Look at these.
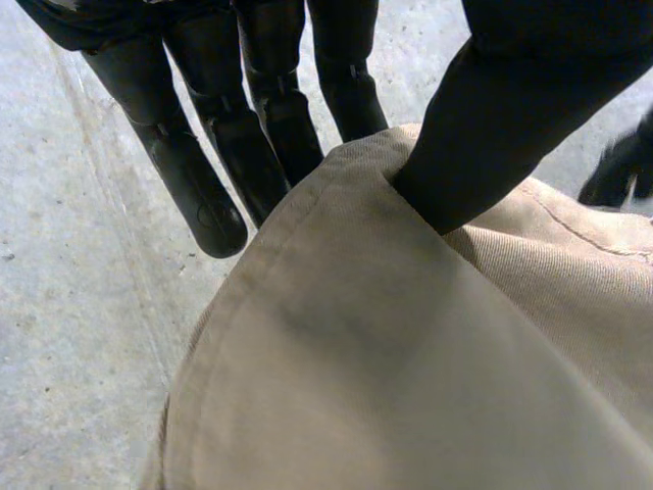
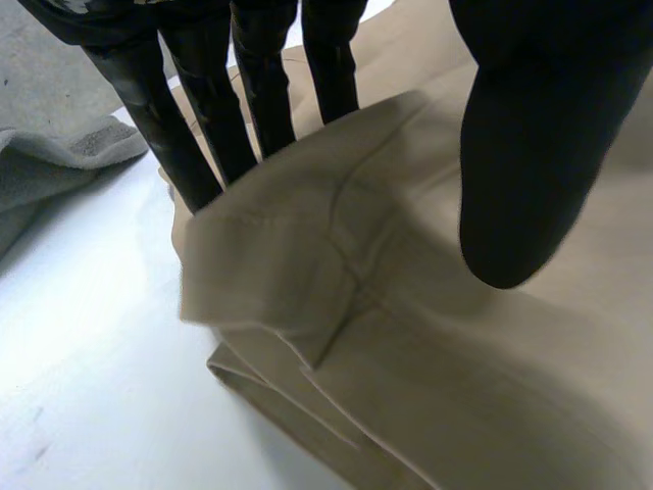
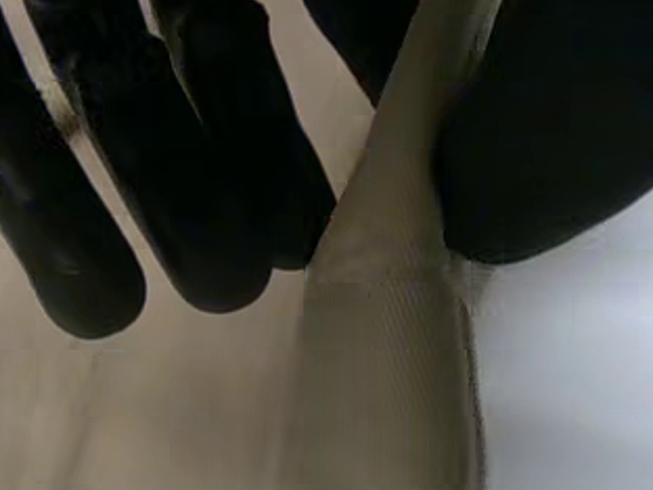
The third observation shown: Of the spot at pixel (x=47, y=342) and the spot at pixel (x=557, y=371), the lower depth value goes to the spot at pixel (x=557, y=371).
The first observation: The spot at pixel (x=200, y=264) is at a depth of 0.592 meters.
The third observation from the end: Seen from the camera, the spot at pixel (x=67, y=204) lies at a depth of 0.541 meters.
